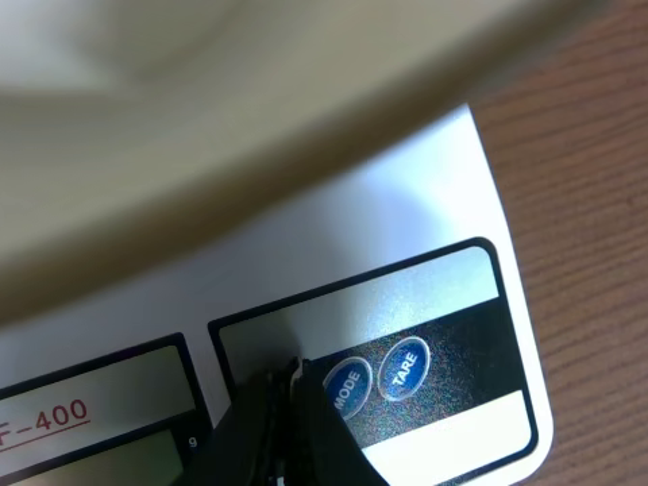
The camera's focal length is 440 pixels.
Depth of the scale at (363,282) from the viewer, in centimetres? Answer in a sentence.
The scale at (363,282) sits 10 centimetres from the camera.
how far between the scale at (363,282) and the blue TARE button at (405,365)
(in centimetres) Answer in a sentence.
The distance separating the scale at (363,282) and the blue TARE button at (405,365) is roughly 2 centimetres.
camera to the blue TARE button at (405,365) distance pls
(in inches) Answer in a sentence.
The distance from the camera to the blue TARE button at (405,365) is 4 inches.
